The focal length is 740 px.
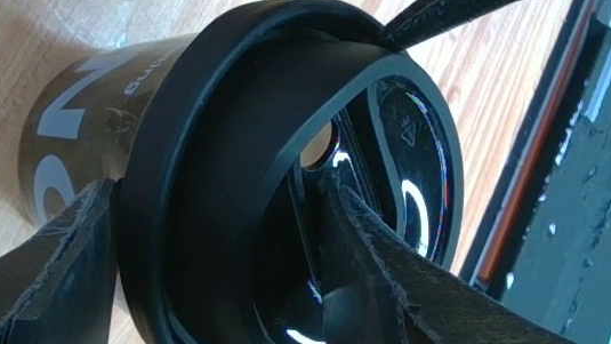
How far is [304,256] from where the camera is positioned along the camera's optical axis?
0.464 ft

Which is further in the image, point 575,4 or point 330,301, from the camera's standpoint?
point 575,4

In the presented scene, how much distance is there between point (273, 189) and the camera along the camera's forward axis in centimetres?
12.8

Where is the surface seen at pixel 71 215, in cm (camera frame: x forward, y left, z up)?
(12.0, 3.9, -0.7)

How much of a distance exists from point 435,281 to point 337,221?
3.1 centimetres

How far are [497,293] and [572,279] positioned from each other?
0.216 feet

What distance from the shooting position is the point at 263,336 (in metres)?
0.135

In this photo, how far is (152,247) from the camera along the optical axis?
0.428 ft

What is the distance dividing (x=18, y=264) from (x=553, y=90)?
36.5 centimetres

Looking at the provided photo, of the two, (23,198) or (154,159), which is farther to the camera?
(23,198)

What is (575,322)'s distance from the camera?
444mm

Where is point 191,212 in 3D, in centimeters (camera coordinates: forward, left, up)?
(13.1, 2.1, -0.7)

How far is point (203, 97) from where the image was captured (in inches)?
5.17

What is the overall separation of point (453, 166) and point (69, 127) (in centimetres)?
9.0

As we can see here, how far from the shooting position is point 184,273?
134 mm

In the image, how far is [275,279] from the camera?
139mm

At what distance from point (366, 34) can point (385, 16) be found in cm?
15.8

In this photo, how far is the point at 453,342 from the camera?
0.078 metres

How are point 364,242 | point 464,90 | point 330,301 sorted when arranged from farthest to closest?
point 464,90
point 330,301
point 364,242

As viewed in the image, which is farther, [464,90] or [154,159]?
[464,90]

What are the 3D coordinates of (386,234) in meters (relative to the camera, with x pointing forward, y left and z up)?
(0.117, -0.012, -0.009)

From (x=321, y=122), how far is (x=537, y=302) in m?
0.321

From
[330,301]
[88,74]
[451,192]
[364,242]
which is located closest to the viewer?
[364,242]
